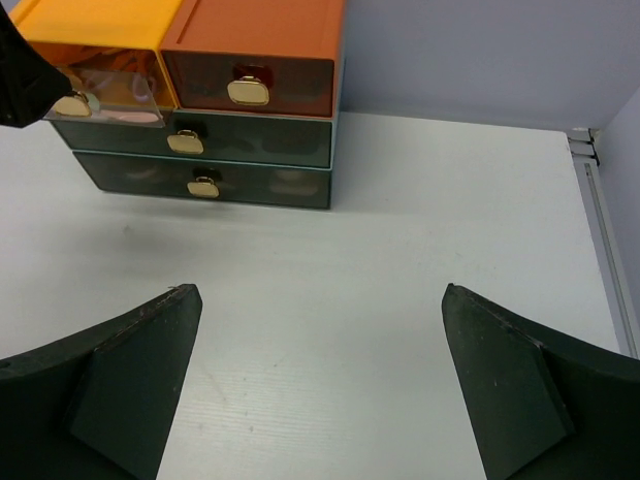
Nearer to camera: the rail at x=601, y=197, or the box at x=250, y=40? -> box
How far off is the orange drawer at x=250, y=77 from whoever took this picture (cm)? -> 38.0
Would you say the surface at x=198, y=454 or the surface at x=8, y=173 is farther from the camera? -> surface at x=8, y=173
The rail at x=601, y=197 to the box at x=250, y=40, how far (cm)? -> 54.4
